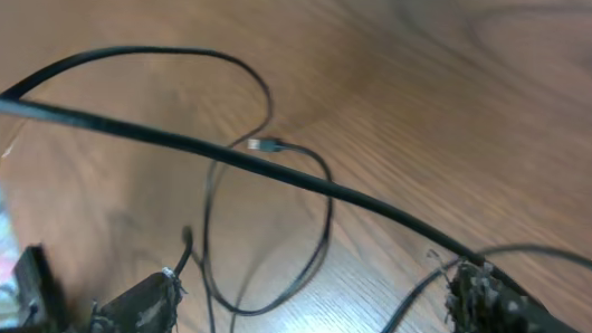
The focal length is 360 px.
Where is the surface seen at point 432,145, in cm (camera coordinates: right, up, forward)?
(12.7, 1.9, 33.4)

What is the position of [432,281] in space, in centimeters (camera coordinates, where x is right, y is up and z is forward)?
(11.6, -9.7, 30.3)

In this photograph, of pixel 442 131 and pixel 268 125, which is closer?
pixel 442 131

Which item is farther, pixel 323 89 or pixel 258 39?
pixel 258 39

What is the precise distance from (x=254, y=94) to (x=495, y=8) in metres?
0.28

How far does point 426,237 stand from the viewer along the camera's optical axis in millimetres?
314

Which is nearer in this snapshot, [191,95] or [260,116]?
[260,116]

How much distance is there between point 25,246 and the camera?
27.96 inches

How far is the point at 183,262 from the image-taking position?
0.47m

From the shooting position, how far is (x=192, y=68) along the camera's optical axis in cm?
56.7

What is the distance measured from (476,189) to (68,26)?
3.064 feet

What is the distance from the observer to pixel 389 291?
0.32 metres

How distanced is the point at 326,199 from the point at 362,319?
12.1cm

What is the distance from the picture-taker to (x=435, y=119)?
340 mm

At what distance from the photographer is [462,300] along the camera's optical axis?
0.09 m

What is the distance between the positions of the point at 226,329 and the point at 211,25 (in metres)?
0.44

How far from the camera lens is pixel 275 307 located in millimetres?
376

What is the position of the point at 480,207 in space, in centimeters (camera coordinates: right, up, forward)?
(15.4, -3.4, 29.9)

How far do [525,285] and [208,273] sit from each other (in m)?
0.33

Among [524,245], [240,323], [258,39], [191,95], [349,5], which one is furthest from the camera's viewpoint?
[191,95]

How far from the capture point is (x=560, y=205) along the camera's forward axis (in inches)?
10.60

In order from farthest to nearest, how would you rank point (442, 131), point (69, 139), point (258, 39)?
point (69, 139), point (258, 39), point (442, 131)

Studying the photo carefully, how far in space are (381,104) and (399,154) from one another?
60 millimetres
